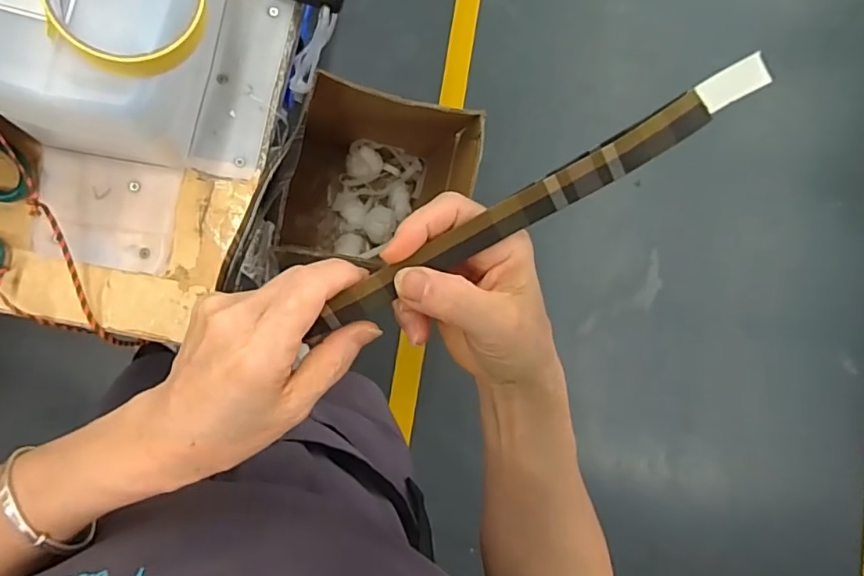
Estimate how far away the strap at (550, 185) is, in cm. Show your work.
Edge pixels: (325, 324), (766, 67)
Actual size ≈ 23.0 cm
Apparent size = √((766 − 325)² + (324 − 67)²) = 510 px
Focal length ≈ 540 px
Distance = focal length × actual size / apparent size = 540 × 23.0 / 510 = 24.4 cm
